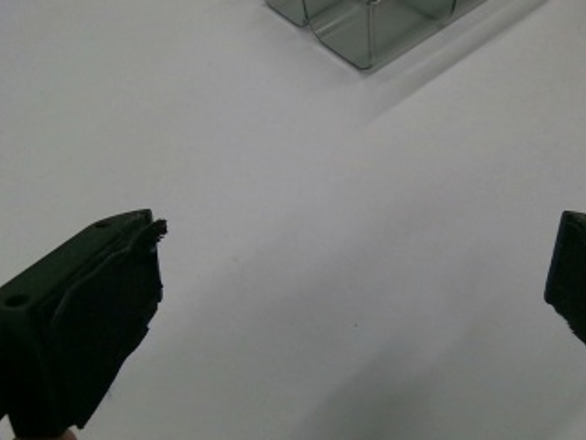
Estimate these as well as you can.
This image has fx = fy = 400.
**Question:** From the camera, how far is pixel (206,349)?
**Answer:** 16.0 cm.

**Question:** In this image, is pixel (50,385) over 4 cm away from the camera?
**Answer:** Yes.

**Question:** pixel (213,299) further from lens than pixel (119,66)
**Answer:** No.

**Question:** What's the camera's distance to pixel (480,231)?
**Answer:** 16.1 cm.

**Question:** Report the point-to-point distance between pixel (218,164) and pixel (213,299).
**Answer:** 7.4 cm.

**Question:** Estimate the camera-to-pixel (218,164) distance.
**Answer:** 20.9 cm.

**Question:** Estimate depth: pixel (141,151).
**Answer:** 22.5 cm.

